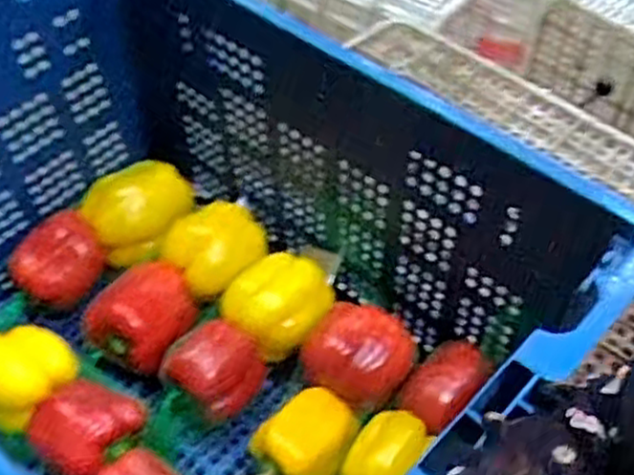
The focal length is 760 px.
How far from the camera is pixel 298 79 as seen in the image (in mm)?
671

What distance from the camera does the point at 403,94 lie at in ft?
1.93

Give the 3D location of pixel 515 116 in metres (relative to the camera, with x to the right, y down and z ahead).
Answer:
(0.287, -0.172, 1.098)

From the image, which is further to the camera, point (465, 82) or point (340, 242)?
point (465, 82)

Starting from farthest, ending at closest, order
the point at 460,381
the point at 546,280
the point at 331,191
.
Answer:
the point at 331,191 > the point at 460,381 > the point at 546,280

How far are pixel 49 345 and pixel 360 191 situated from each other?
333mm

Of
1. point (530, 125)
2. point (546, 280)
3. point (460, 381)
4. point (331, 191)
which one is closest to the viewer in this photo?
point (546, 280)

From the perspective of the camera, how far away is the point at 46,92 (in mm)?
757

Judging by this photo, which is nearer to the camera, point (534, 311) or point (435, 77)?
point (534, 311)

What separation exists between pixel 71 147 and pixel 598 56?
0.98 meters

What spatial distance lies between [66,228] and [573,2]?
103.2 centimetres

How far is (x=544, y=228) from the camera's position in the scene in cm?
56.5

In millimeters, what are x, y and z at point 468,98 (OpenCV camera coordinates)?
(226, -202, 1139)

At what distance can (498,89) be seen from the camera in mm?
1122

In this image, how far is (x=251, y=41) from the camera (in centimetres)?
68.8

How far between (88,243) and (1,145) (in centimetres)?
12.5

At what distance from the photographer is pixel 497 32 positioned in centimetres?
181.2

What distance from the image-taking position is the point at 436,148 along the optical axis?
595 mm

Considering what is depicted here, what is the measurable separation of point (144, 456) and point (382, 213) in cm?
30.4

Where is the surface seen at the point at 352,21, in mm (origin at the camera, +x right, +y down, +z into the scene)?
(67, -379, 1394)

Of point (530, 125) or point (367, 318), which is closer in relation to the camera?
point (367, 318)

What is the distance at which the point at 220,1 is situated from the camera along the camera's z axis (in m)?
0.68

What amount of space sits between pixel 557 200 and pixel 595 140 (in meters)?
0.55
